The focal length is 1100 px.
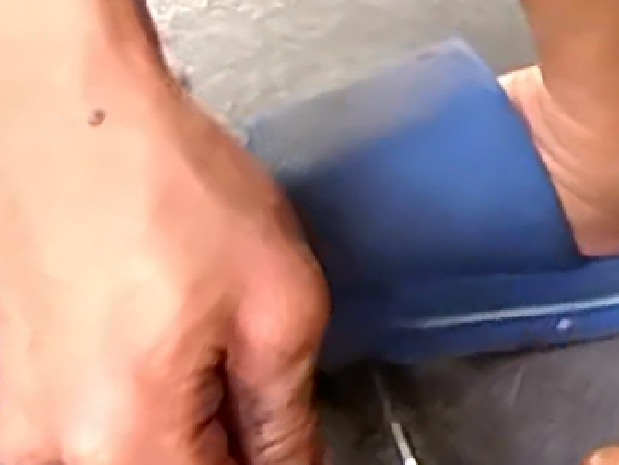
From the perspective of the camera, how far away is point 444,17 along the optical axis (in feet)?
1.98

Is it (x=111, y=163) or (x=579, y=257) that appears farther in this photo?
(x=579, y=257)

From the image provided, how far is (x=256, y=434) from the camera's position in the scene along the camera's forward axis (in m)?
0.26

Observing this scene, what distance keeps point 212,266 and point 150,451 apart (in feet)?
0.13

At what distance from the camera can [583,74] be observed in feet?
1.12

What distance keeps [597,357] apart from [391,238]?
0.325ft

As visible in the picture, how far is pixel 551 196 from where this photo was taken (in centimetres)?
37.5

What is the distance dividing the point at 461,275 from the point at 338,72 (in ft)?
0.67

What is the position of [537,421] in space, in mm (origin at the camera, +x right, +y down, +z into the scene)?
(80, 66, 380)

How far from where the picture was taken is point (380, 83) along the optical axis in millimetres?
401

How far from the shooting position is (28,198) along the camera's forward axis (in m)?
0.25

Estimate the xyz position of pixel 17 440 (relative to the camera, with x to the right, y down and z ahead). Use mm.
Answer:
(-62, 44, 239)

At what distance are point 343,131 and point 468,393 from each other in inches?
4.08

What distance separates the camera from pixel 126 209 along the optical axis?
237 mm

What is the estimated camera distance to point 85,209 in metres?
0.24

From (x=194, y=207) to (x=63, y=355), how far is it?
0.134 ft

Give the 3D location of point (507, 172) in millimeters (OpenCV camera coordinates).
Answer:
(67, -20, 368)

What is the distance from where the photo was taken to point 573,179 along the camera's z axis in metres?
0.36

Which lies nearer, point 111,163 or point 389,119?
point 111,163

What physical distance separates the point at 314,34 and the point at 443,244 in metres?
0.25
